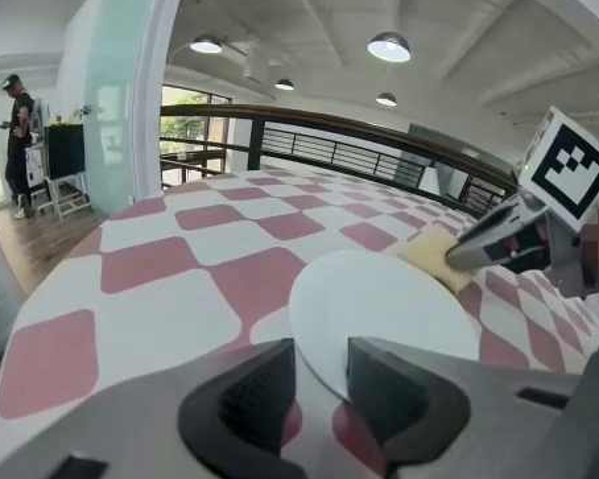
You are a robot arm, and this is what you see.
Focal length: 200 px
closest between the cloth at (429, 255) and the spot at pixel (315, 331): the spot at pixel (315, 331)
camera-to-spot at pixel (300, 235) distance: 24 cm
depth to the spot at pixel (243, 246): 21 cm
